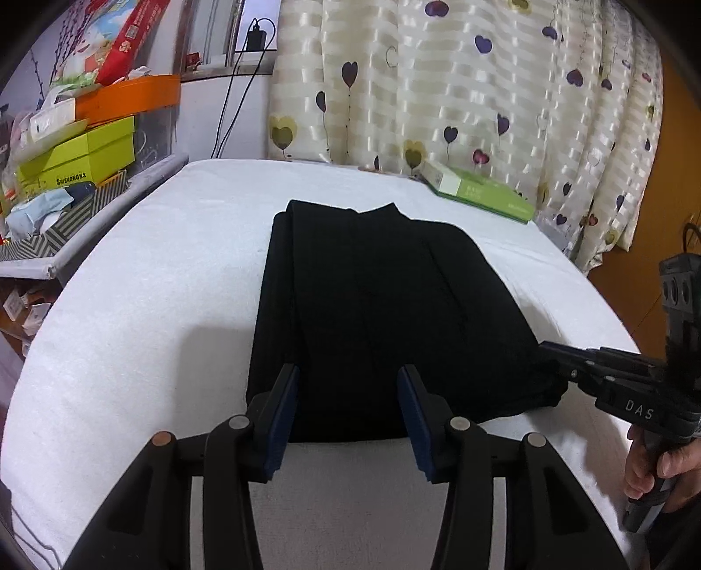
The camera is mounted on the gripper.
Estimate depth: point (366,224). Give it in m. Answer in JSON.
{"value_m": 0.258}
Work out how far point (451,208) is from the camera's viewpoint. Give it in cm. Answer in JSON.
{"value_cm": 42.3}
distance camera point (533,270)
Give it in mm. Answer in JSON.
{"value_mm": 320}
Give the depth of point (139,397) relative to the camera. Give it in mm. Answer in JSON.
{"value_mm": 112}
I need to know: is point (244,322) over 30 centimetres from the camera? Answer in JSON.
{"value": false}
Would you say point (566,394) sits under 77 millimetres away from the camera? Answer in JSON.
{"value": false}
